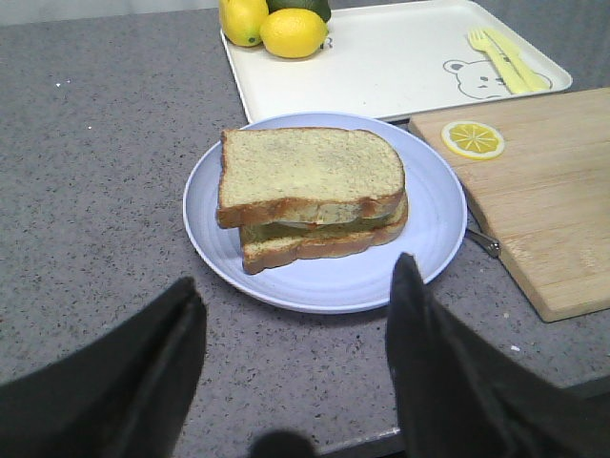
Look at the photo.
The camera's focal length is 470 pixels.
- the point at [477, 315] camera range: 33.3cm.
- depth to the point at [418, 17]: 68.2cm.
- real distance the point at [237, 276] to the point at [418, 17]: 51.9cm.
